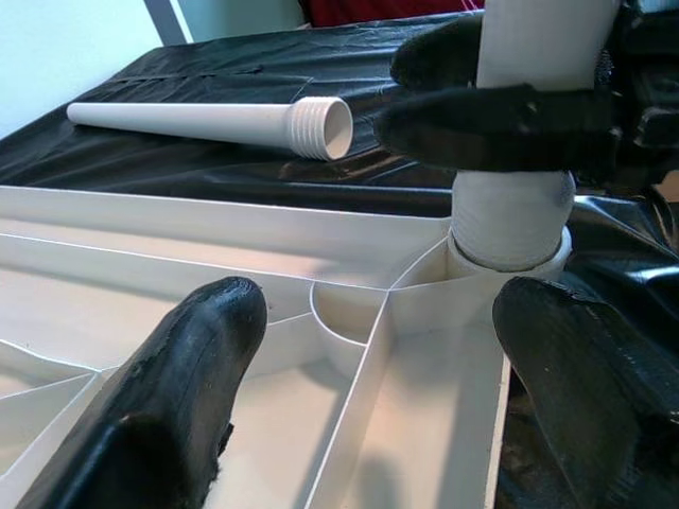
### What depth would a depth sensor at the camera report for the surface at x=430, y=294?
7.1 inches

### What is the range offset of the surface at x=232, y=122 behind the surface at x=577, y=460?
11.8 inches

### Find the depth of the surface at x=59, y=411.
6.9 inches

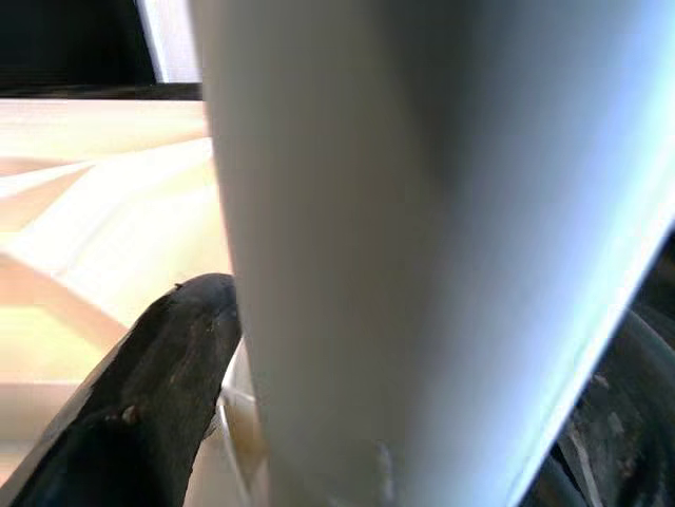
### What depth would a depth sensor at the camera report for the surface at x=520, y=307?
2.2 inches

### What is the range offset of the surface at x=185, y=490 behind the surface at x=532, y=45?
0.9 inches

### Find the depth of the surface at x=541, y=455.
2.6 inches

